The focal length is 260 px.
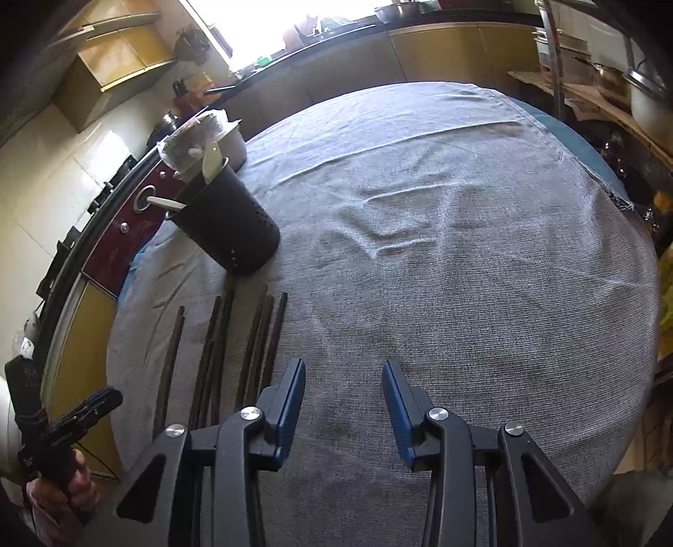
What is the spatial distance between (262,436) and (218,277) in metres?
0.252

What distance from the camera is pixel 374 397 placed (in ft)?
0.486

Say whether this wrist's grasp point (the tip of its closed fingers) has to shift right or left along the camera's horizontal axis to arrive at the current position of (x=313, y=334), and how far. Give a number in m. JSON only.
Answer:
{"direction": "left", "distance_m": 0.022}

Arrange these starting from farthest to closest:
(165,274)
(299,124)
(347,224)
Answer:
1. (299,124)
2. (165,274)
3. (347,224)

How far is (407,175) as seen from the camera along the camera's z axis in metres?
0.241

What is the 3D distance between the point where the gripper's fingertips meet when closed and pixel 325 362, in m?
0.046

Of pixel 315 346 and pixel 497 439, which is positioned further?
pixel 315 346

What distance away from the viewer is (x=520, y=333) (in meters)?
0.128

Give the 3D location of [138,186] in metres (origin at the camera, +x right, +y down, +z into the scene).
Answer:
(-0.596, -0.325, 0.533)

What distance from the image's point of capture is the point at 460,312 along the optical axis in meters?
0.153

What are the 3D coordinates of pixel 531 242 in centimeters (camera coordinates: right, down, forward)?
(14.2, -4.1, 15.1)

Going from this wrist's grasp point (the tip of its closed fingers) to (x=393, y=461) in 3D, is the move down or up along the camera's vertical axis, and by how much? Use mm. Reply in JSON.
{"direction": "down", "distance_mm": 57}

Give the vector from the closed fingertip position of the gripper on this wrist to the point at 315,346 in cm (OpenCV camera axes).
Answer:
(-2.0, -0.1, 5.3)

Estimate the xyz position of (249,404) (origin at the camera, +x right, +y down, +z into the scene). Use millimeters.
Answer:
(-70, 82, 175)

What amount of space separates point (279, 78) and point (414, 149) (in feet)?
3.273

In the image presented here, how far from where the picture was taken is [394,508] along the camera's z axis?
107mm

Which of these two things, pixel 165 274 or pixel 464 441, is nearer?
pixel 464 441

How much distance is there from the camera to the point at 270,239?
0.823 ft

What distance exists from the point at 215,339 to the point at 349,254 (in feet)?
0.493

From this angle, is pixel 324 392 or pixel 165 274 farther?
pixel 165 274

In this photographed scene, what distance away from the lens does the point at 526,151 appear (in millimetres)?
195

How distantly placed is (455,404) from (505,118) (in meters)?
0.362

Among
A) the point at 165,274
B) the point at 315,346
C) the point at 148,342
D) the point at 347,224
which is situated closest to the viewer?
the point at 315,346

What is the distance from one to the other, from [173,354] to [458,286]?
0.298m

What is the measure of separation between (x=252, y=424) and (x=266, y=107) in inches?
49.82

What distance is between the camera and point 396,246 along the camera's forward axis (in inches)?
7.86

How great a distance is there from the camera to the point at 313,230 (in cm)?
25.1
